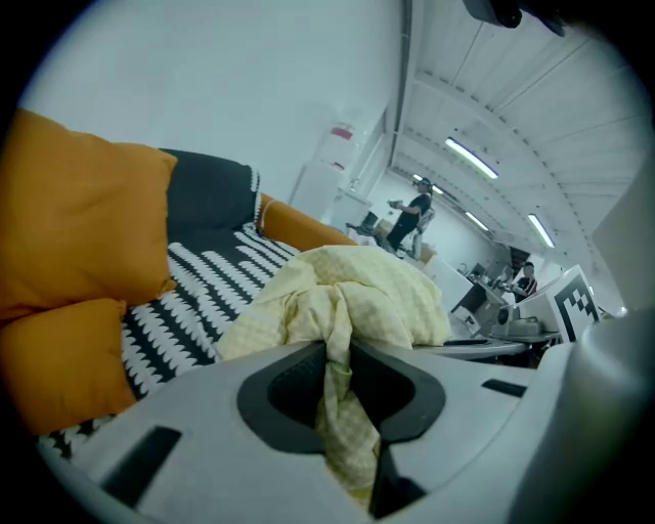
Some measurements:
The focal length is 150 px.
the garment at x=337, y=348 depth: 9.1 centimeters
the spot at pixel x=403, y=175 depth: 456.3 centimeters
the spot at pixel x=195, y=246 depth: 40.0 centimeters
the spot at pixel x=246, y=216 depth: 63.8 centimeters
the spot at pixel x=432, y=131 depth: 225.8 centimeters
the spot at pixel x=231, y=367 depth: 6.0 centimeters
